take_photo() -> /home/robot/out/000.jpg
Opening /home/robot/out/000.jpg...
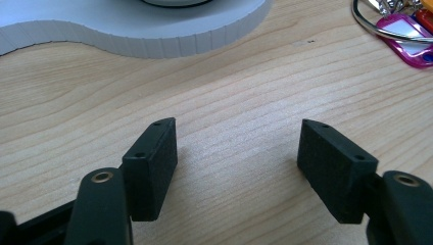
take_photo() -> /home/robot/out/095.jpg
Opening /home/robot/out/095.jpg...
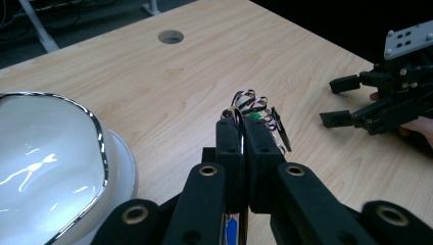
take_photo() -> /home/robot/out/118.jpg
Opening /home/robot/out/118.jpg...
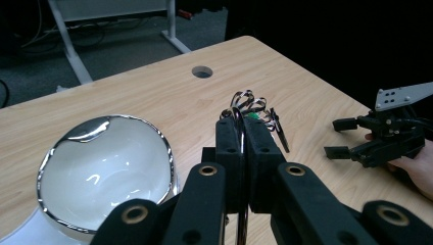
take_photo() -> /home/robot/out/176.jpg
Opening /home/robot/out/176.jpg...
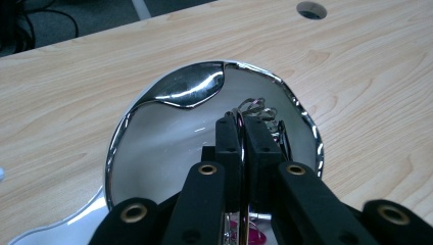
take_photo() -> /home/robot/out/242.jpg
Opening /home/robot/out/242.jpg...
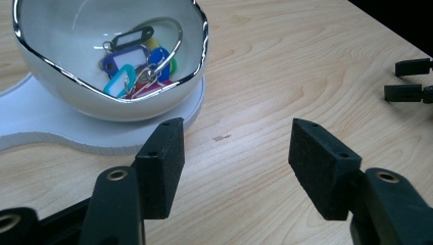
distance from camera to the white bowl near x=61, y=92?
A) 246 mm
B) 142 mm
B) 142 mm
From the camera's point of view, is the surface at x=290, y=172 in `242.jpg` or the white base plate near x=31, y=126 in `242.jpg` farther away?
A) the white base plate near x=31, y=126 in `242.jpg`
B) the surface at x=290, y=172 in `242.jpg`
B) the surface at x=290, y=172 in `242.jpg`
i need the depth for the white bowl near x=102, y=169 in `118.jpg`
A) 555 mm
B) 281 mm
B) 281 mm
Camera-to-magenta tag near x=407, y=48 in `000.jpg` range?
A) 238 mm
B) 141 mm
B) 141 mm
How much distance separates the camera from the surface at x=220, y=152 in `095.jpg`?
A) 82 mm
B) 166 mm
A) 82 mm
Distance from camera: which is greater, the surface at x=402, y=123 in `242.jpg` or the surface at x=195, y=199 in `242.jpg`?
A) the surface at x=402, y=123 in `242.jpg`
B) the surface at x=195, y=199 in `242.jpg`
A) the surface at x=402, y=123 in `242.jpg`
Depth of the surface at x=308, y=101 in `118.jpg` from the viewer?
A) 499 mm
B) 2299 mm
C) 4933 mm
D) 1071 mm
A) 499 mm
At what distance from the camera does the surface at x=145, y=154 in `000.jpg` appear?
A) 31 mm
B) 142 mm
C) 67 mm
C) 67 mm
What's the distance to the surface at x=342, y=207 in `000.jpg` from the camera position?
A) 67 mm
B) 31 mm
A) 67 mm
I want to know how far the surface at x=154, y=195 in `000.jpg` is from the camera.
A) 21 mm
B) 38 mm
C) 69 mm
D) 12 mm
C) 69 mm
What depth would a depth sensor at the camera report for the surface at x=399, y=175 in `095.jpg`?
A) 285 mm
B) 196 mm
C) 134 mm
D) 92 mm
A) 285 mm
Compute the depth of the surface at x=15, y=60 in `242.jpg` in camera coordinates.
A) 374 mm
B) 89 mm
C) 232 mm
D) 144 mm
C) 232 mm
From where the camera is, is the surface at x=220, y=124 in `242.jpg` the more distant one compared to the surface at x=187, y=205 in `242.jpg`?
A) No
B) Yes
B) Yes
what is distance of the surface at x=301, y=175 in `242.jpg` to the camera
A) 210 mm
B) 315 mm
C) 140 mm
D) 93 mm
D) 93 mm
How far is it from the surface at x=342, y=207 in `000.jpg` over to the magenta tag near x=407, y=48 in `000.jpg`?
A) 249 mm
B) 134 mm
B) 134 mm
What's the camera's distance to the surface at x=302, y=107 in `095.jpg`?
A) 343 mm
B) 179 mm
A) 343 mm
